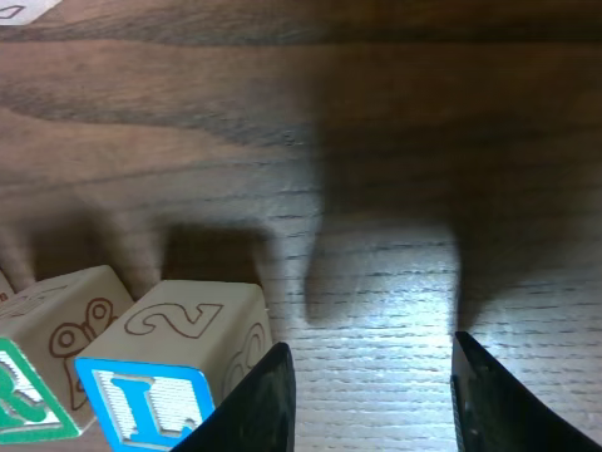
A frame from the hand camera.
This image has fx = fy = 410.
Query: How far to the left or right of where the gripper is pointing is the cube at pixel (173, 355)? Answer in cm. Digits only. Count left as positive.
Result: 3.7
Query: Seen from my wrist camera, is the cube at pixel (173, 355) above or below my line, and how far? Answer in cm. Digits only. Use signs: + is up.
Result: 1.3
